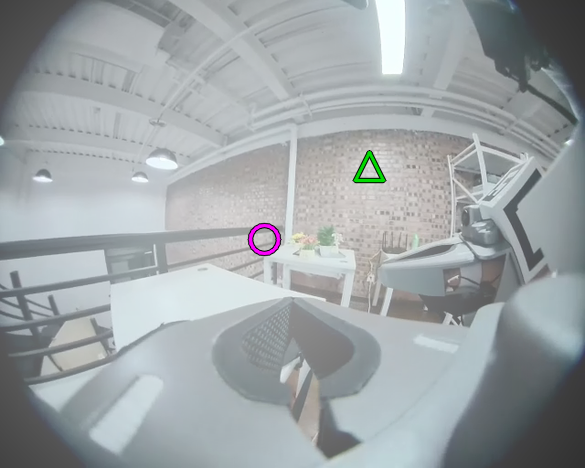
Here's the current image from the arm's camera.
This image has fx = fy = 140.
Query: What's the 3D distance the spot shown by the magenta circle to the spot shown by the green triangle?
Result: 1.92 meters
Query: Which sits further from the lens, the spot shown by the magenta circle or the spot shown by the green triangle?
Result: I think the spot shown by the magenta circle.
